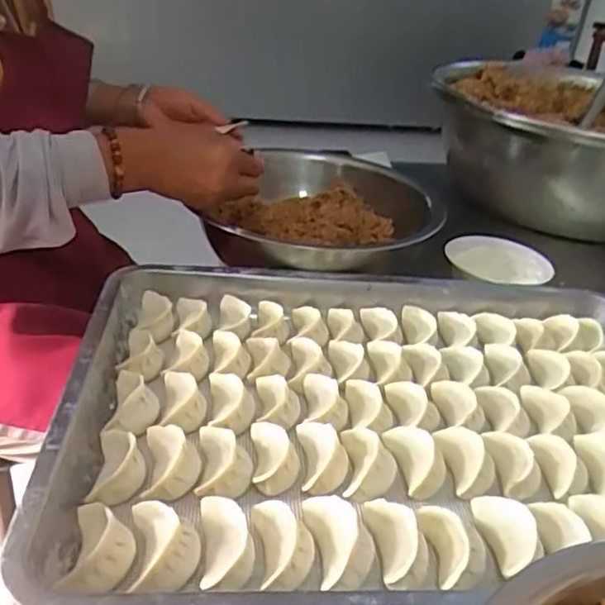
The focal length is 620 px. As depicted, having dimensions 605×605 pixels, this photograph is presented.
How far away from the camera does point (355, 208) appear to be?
2.252 feet

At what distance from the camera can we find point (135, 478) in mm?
395

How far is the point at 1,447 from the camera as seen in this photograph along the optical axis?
1.852 feet

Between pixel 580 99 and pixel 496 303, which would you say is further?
pixel 580 99

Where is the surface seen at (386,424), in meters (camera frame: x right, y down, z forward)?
(0.063, 0.091, 0.464)

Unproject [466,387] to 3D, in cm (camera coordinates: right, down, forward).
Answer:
(13.2, 6.8, 50.1)

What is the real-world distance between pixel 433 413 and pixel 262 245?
0.219 metres

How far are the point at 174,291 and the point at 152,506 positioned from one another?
25.6 cm

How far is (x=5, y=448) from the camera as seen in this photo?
0.565 m

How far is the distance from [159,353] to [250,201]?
0.902ft

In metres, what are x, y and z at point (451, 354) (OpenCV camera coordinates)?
(0.130, 0.045, 0.544)

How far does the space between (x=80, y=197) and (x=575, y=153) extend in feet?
2.004

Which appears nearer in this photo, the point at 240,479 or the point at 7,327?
the point at 240,479

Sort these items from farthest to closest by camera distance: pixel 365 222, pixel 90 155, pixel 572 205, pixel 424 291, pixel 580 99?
pixel 580 99 > pixel 572 205 > pixel 365 222 > pixel 424 291 > pixel 90 155

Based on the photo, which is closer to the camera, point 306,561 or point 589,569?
point 589,569

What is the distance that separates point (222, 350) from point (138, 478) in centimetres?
15.9

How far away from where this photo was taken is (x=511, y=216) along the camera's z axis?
0.877 m

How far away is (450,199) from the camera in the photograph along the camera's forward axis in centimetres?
100.0

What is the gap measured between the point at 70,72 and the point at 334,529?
0.577 meters

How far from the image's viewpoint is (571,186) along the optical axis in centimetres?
82.2

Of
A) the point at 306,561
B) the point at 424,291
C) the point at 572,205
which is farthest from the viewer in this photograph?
the point at 572,205

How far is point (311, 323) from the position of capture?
1.817ft

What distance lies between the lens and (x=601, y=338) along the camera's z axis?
1.974ft
